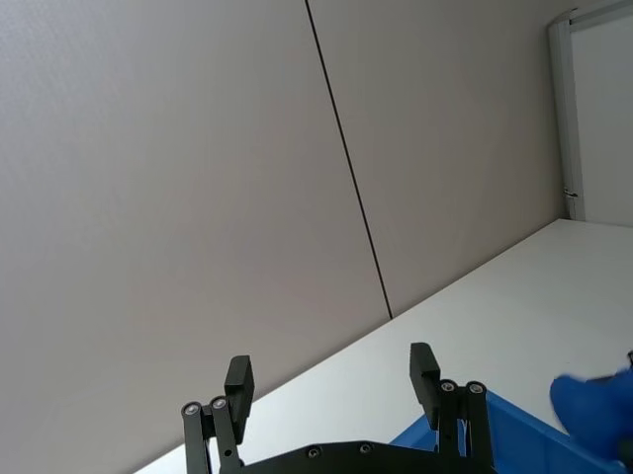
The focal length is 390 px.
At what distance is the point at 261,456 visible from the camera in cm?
41.6

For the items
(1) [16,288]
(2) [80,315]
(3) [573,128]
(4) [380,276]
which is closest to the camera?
(1) [16,288]

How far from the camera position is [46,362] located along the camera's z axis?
1.304ft

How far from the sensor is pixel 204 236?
1.497ft

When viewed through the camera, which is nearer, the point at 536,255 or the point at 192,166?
the point at 192,166

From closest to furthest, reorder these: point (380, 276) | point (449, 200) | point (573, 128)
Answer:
point (380, 276) < point (449, 200) < point (573, 128)

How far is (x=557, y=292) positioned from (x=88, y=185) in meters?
0.605

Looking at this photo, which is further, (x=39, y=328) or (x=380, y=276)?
(x=380, y=276)

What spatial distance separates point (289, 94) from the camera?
0.482 m

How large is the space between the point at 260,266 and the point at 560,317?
0.388 metres

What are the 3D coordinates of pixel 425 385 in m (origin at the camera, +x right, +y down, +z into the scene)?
(0.043, 0.062, 0.155)

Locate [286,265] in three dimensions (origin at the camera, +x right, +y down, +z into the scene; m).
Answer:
(-0.042, 0.045, 0.511)

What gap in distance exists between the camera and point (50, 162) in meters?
0.377

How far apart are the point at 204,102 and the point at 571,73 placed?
59.5 cm

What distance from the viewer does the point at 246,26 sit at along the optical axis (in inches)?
17.61

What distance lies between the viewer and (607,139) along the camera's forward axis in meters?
0.632

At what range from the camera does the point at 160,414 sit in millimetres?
460

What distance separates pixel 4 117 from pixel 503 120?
0.680m

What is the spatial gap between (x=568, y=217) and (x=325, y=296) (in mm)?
540

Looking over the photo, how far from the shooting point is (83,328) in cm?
41.0

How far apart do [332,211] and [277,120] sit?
140 mm

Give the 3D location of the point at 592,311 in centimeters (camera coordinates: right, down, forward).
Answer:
(34.6, 10.2, 48.6)

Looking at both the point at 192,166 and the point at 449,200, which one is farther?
the point at 449,200
